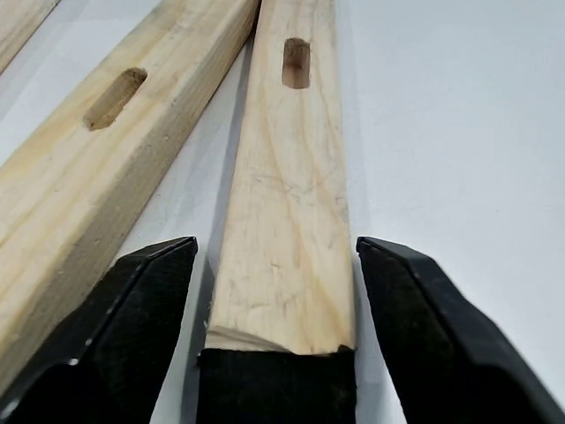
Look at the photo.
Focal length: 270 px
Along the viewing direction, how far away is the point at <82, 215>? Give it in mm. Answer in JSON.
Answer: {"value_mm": 81}
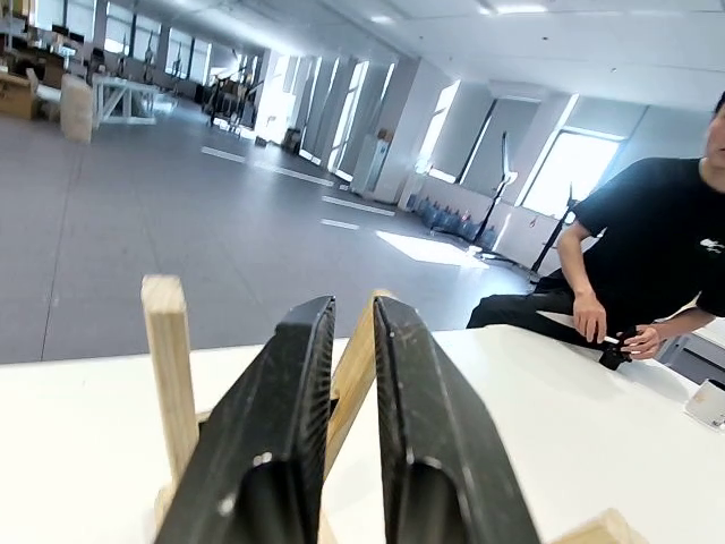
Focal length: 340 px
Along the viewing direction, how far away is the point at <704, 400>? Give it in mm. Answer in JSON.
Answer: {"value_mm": 880}
